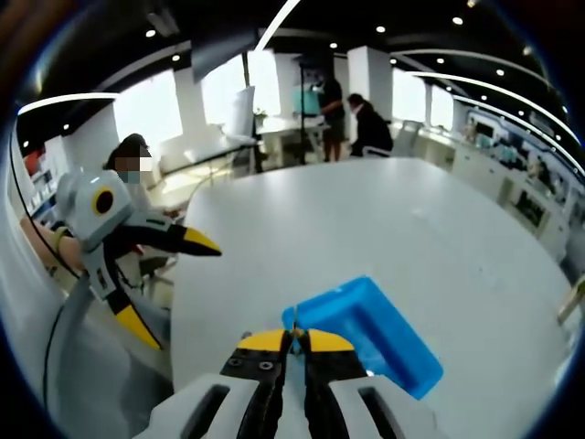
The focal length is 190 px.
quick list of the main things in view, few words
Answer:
white table, blue tray, two grippers, people, windows, ceiling lights
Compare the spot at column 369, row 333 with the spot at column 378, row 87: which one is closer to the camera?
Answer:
spot at column 369, row 333
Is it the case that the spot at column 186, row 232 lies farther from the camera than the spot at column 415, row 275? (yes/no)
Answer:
No.
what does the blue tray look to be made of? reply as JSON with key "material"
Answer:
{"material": "plastic"}
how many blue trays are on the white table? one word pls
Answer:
One
